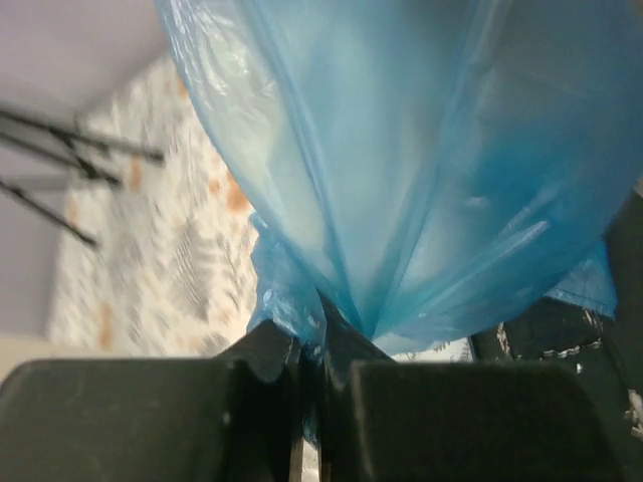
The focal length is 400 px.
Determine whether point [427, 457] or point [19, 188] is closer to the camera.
Point [427, 457].

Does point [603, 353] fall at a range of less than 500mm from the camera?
Yes.

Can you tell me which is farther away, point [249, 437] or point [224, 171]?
Point [224, 171].

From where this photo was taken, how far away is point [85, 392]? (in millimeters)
32mm.

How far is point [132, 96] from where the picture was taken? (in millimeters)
768mm.

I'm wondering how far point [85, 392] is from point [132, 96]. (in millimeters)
864mm.

